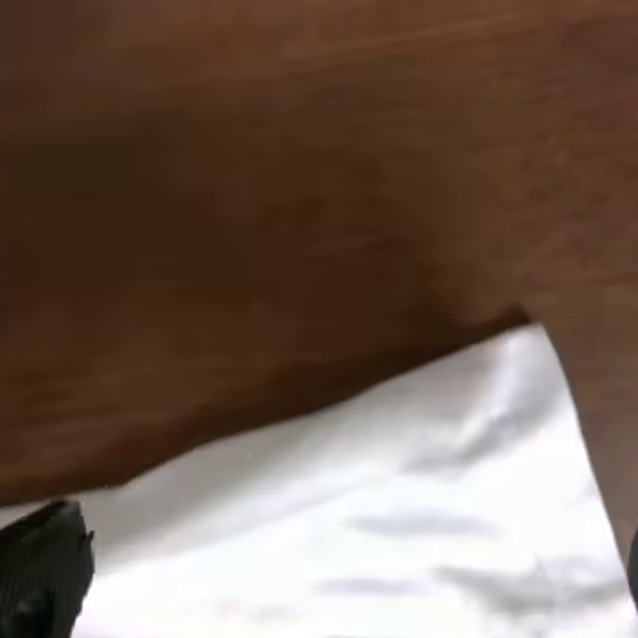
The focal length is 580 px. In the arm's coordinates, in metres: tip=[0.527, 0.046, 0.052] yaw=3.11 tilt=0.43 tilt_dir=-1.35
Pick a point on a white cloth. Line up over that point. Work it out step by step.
White cloth: at (391, 522)
Going straight down, the gripper lands at: (383, 456)
Offset right in the picture ≈ 0.002 m
Offset up in the picture ≈ -0.017 m
Picture right, in the arm's axes = (cos(yaw), sin(yaw)) = (cos(3.11), sin(3.11)) = (-1.000, 0.032)
Picture up, in the arm's axes = (-sin(yaw), cos(yaw)) = (-0.032, -1.000)
Move = offset right × picture right + offset up × picture up = 0.002 × (-1.000, 0.032) + (-0.017) × (-0.032, -1.000) = (-0.001, 0.017) m
Target = tip + move = (0.527, 0.046) + (-0.001, 0.017) = (0.526, 0.063) m
Length of the move = √((-0.001)² + 0.017²) = 0.017 m
Lined up before moving (within 0.02 m)? 0.017 < 0.02, so yes
